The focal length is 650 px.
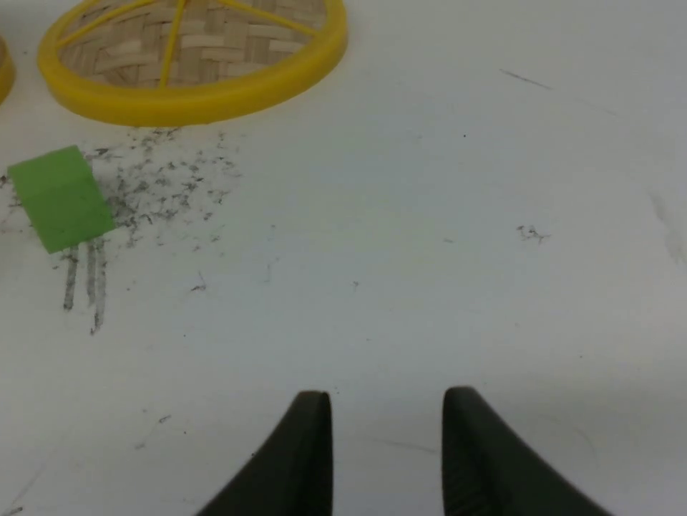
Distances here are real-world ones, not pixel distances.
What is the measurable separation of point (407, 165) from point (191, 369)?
0.543ft

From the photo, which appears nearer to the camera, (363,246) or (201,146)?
(363,246)

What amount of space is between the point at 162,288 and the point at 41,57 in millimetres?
246

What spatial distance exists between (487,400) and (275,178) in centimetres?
17.8

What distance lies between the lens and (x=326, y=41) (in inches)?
17.23

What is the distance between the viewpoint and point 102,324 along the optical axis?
0.954ft

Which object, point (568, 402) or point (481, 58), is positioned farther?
point (481, 58)

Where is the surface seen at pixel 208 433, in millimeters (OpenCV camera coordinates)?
(-51, 66, 245)

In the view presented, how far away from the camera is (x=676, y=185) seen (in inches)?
12.80

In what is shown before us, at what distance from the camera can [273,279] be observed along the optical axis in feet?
0.990

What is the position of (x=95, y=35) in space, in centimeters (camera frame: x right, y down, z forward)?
(-16.9, -15.1, 45.1)

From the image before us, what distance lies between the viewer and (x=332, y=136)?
38.6cm

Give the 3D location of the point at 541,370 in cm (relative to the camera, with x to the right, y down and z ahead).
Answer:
(7.8, 4.4, 25.3)

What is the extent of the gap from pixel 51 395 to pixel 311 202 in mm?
153

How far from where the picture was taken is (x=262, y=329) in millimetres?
281

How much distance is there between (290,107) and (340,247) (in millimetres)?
138

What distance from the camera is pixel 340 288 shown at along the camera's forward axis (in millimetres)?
294

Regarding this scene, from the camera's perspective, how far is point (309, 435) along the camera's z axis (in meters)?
0.096

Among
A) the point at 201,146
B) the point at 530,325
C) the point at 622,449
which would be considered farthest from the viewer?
the point at 201,146

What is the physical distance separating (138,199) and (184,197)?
0.025 m

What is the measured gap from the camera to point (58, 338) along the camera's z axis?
0.941 ft

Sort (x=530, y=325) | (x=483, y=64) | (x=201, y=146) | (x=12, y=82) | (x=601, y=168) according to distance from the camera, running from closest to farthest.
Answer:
(x=530, y=325) → (x=601, y=168) → (x=201, y=146) → (x=483, y=64) → (x=12, y=82)

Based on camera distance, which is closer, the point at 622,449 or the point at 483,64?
the point at 622,449
